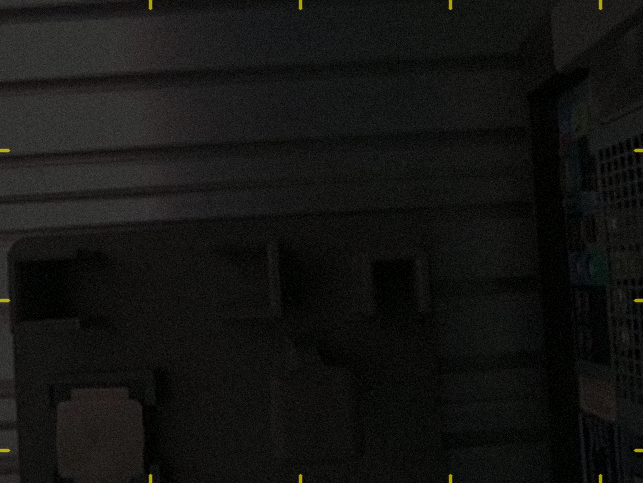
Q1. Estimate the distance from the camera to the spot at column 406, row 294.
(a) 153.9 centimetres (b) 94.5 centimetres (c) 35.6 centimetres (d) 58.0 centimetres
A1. c

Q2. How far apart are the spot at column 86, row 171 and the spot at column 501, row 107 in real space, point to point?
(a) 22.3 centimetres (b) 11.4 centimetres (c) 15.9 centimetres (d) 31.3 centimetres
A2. a

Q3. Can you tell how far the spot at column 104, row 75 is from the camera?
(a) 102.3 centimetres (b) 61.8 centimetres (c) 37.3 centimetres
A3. c

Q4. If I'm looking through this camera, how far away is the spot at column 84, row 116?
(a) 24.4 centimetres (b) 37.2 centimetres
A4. b

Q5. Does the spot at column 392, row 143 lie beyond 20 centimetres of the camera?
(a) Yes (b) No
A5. a

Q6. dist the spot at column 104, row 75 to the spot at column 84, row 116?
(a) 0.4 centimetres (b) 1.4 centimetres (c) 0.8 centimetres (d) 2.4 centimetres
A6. d

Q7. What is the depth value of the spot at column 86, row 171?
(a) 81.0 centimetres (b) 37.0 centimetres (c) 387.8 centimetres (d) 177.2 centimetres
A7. b

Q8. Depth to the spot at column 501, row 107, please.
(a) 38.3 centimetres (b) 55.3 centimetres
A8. a

